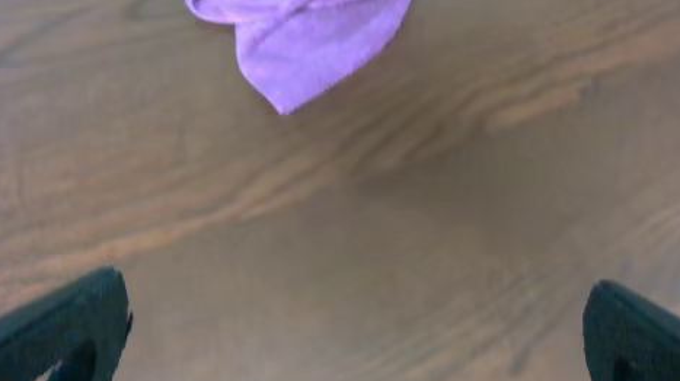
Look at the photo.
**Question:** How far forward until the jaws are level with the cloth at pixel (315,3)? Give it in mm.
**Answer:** Approx. 412mm.

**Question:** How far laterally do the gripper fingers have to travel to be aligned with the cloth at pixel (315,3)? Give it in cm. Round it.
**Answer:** 4cm left.

